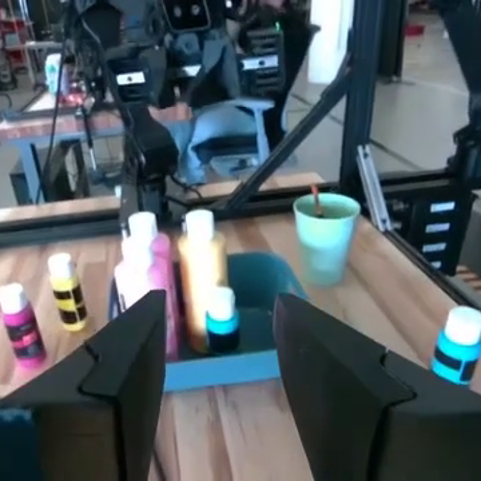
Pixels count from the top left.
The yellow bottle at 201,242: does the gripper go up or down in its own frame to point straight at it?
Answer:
Down.
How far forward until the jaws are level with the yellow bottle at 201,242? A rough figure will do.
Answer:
303 millimeters.
